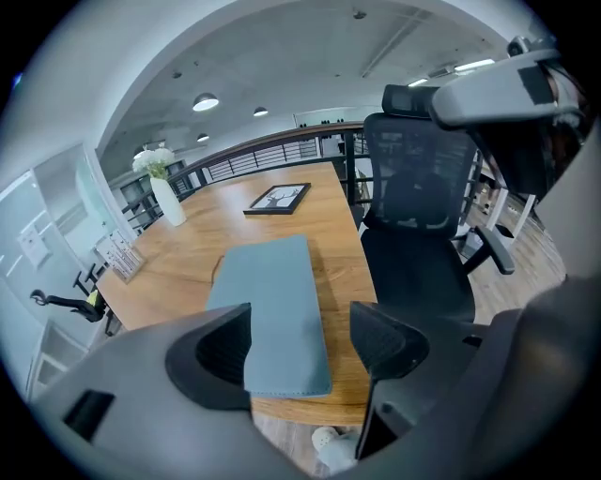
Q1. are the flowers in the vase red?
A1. No, the flowers in the vase are white.

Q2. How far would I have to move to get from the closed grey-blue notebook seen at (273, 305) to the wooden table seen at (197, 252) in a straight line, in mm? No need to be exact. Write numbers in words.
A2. Two hundred fifty-three millimetres

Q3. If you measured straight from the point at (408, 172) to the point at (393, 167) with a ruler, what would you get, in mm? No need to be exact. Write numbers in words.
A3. Seventy-three millimetres

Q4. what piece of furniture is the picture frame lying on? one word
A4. Table

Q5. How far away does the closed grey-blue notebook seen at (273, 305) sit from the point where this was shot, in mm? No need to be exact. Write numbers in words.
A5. One hundred sixty millimetres

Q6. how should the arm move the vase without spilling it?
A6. Grip gently, keep it upright, move slowly.

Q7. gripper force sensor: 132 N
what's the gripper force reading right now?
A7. 132 N

